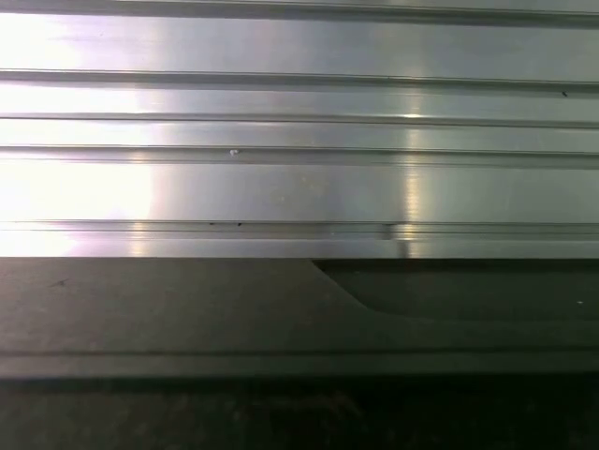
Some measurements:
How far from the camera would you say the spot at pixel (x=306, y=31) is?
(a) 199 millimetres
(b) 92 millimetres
a

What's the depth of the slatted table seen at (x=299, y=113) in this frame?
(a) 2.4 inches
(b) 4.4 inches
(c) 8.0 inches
c

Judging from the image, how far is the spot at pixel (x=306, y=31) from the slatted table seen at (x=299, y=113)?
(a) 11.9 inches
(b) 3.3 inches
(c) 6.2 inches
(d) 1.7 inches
d

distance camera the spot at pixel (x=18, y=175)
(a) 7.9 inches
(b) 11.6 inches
a

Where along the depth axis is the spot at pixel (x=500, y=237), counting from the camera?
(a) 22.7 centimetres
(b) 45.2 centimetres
a

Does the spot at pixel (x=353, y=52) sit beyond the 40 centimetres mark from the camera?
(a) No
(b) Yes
a

